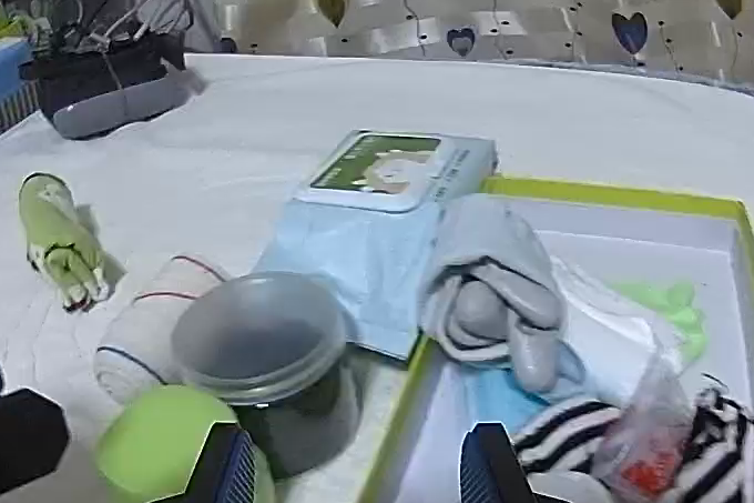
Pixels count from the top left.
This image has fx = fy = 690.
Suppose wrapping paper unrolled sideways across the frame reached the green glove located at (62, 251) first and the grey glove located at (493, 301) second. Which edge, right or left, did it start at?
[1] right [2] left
[2] left
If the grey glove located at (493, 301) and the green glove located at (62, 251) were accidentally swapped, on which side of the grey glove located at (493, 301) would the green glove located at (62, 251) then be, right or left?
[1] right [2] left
[1] right
